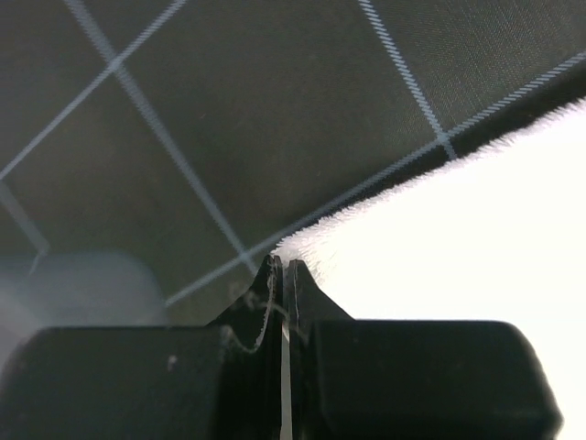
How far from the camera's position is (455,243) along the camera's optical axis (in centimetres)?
15.1

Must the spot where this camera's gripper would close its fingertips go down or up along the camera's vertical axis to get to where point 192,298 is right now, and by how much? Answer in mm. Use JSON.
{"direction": "down", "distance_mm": 22}

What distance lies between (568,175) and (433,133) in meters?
0.052

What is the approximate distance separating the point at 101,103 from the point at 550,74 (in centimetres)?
19.1

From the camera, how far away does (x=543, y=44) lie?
0.422 feet

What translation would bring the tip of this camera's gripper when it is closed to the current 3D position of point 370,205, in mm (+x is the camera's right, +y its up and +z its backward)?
(37, 25, -7)

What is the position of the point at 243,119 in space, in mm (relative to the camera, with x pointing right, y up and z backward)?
(-23, 45, -159)

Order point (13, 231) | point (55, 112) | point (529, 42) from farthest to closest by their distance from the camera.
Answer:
point (13, 231)
point (55, 112)
point (529, 42)

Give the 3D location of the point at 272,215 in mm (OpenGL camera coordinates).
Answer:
(-10, 3, -169)

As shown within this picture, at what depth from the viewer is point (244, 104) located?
157 millimetres

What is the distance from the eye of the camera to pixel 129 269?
7.67 inches

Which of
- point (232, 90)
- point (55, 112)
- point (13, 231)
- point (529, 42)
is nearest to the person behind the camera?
point (529, 42)

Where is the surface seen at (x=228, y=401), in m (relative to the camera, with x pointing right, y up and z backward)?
(-0.006, -0.017, -0.035)

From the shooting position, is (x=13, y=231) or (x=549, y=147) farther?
(x=13, y=231)

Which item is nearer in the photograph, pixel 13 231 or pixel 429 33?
pixel 429 33

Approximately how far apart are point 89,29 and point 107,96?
3.0 cm

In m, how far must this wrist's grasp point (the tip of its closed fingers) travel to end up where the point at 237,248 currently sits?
0.038

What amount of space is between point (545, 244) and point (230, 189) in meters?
0.136

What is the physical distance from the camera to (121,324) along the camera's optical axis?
20.6 centimetres

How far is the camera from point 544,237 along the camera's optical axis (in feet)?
0.468

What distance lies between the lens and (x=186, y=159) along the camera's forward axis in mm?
170

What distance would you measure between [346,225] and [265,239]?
0.131 ft

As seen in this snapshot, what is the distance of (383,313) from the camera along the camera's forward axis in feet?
0.541

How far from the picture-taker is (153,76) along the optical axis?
162mm

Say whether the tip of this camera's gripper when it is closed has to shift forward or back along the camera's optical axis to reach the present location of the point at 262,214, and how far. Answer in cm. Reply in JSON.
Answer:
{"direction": "forward", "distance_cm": 2.0}

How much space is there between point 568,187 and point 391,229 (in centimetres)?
6.8

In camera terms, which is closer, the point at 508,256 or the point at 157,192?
the point at 508,256
